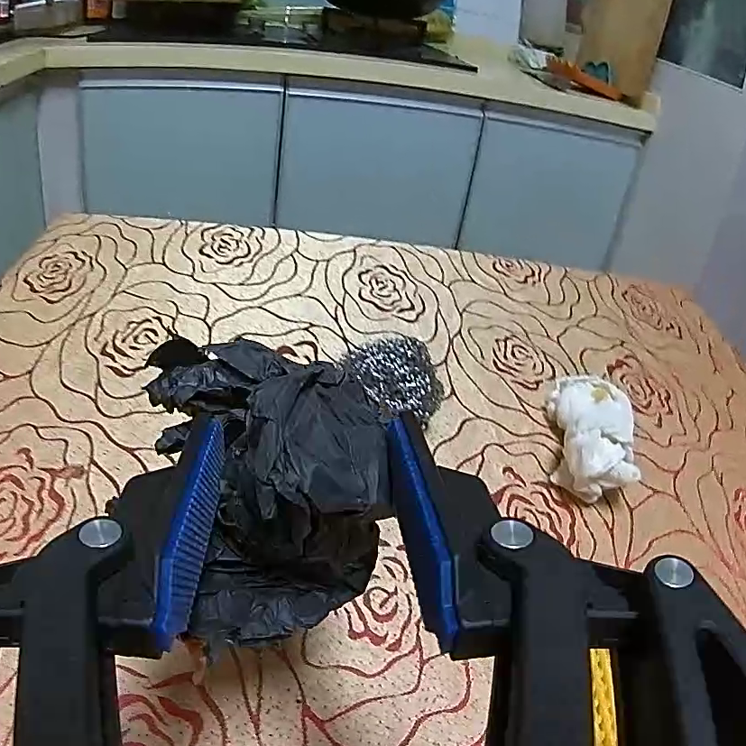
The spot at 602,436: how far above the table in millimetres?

About 37 mm.

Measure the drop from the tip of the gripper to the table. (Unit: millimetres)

About 122 mm.

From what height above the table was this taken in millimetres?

About 221 mm.

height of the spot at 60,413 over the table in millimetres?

About 0 mm.

